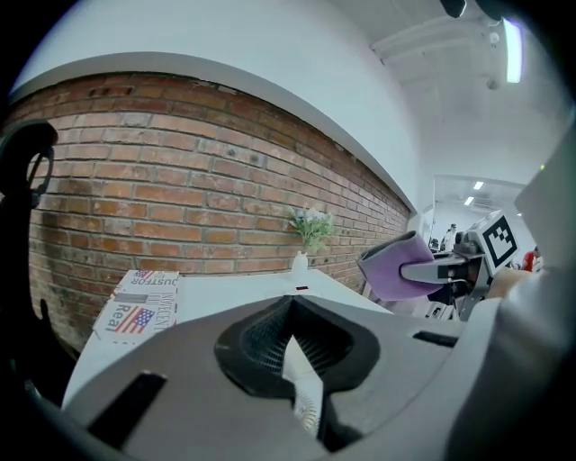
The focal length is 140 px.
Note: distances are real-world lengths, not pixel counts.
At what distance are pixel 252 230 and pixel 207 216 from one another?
170mm

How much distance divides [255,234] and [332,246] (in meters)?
0.481

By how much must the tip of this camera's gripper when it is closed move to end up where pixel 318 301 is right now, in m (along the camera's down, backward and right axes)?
(0.000, 0.017, 0.014)

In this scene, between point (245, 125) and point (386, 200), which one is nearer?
point (245, 125)

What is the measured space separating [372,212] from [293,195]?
77.6 cm

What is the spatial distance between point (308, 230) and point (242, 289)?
12.87 inches

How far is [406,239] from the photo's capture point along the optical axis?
0.566ft

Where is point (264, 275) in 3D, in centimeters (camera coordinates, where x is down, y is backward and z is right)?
(19.3, -55.6, -10.6)

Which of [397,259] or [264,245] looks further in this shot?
[264,245]

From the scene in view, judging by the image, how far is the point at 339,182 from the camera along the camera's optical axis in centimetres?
72.8

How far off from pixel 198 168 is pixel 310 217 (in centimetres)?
42.6

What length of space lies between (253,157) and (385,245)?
490 mm

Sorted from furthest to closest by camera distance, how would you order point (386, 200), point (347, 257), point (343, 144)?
point (386, 200), point (347, 257), point (343, 144)

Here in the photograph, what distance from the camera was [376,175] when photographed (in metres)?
0.956

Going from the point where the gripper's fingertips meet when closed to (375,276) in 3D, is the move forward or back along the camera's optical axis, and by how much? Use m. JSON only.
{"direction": "forward", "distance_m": 0.096}

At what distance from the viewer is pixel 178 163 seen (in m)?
0.334

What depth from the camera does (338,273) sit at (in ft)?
2.900

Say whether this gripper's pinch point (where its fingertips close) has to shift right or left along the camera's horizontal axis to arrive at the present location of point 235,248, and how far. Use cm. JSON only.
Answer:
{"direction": "left", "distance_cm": 20.9}

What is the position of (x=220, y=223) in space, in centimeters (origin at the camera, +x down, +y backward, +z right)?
(-2.1, -44.2, -23.9)

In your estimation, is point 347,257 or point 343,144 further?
point 347,257

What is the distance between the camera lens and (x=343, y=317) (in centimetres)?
6.5

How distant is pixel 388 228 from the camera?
4.198ft

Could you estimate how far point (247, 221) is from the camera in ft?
1.619

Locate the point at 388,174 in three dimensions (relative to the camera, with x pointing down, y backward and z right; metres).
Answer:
(-0.395, -0.801, 0.704)

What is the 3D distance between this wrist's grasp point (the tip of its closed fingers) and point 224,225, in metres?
0.419

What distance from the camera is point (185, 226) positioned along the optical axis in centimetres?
38.2

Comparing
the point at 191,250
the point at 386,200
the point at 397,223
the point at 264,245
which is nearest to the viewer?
the point at 191,250
